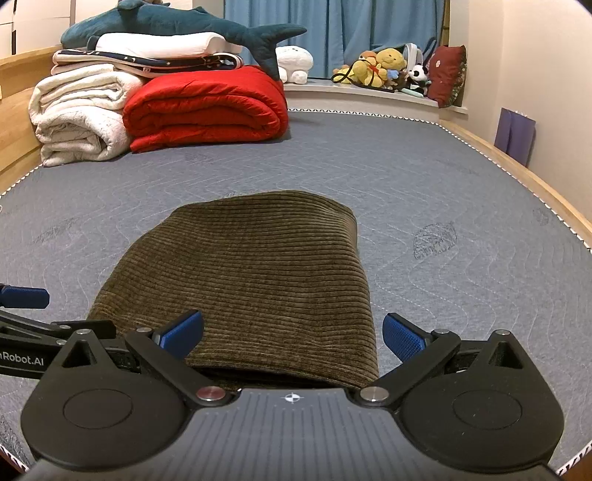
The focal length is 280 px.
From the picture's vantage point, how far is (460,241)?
17.85 inches

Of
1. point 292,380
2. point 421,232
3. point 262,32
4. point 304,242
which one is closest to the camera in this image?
point 292,380

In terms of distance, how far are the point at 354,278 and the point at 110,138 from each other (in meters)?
0.964

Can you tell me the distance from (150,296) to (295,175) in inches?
18.96

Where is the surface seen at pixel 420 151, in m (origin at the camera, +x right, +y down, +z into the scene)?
(0.435, -0.350, 0.865)

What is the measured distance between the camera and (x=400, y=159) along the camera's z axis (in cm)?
77.8

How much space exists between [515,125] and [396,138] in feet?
2.195

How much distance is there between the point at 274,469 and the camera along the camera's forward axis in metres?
0.036

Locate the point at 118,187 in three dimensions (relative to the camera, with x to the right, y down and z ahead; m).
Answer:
(-0.483, -0.172, 0.623)

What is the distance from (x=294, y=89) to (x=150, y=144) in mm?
771

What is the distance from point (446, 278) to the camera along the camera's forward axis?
14.82 inches

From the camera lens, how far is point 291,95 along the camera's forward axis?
1.249 m

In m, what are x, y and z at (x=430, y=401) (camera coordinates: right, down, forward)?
(0.030, 0.034, 0.051)

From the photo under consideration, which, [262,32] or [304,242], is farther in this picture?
[262,32]

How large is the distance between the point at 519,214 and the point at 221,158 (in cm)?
84.5

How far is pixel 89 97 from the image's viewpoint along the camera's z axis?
28.39 inches

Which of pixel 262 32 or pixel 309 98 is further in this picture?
pixel 309 98

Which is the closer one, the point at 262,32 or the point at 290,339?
the point at 290,339

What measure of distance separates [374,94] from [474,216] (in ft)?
3.335

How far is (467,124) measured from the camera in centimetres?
125.3

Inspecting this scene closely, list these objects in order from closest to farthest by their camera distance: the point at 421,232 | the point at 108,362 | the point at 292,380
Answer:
1. the point at 108,362
2. the point at 292,380
3. the point at 421,232

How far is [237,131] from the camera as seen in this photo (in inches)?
33.07

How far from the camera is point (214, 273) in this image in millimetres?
302
